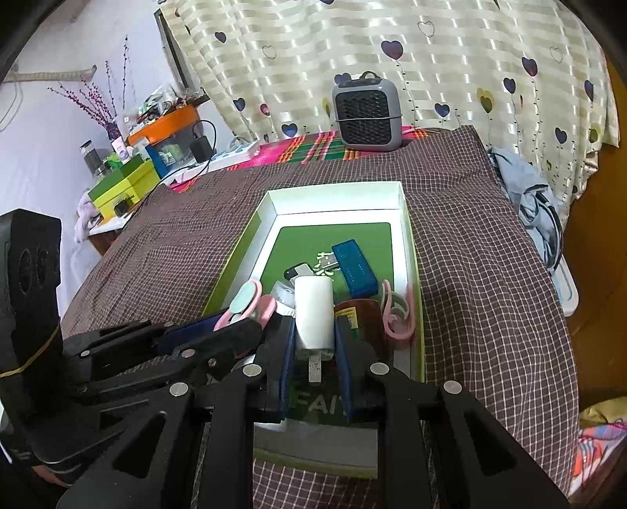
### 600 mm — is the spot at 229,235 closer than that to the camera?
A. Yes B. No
A

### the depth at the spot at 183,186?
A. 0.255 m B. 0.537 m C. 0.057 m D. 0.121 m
B

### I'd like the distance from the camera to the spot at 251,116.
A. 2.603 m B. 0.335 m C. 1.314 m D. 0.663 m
D

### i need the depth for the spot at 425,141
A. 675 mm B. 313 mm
B

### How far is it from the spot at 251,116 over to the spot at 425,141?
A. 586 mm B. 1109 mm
A

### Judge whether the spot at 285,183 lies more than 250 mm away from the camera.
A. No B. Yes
B

